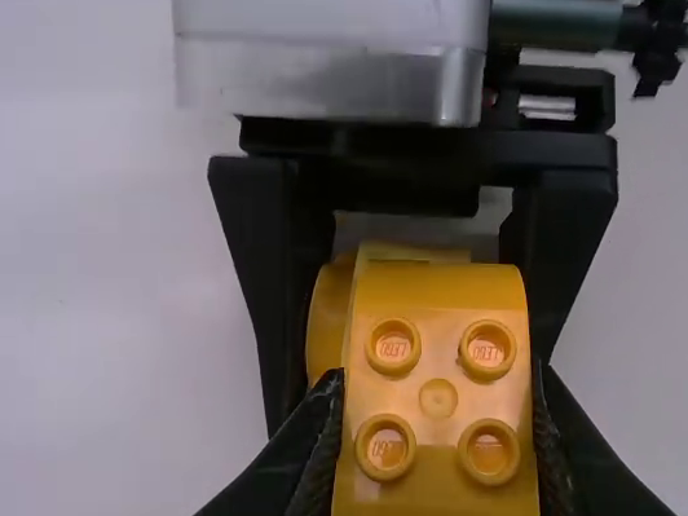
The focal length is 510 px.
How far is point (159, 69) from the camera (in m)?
0.248
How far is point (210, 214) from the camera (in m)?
0.198
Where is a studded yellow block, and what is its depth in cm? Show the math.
Location: (430, 344)
Edges: (347, 390), (529, 379)
Apparent span = √((529 − 347)² + (390 − 379)²) = 182 px
True span ≈ 3.1 cm
Distance from the camera = focal length × true span / apparent span = 510 × 3.1 / 182 = 8.7 cm
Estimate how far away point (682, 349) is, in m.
0.171
